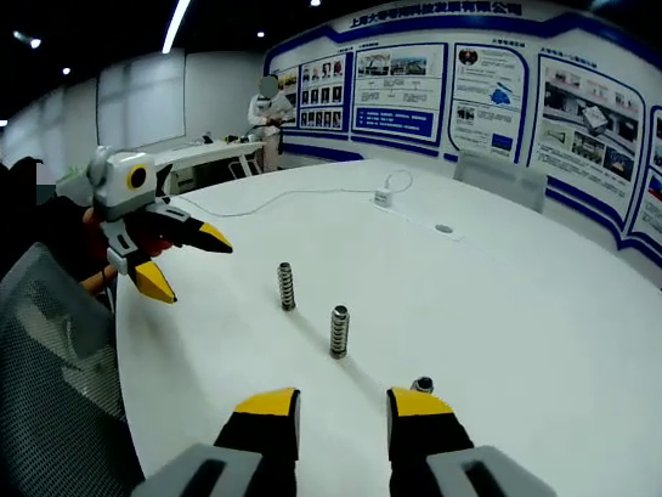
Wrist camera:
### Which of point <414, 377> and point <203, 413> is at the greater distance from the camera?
Point <414, 377>

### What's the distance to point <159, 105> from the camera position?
Around 309.5 cm

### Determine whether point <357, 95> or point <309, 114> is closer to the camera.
Point <357, 95>

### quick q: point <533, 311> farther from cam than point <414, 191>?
Nope

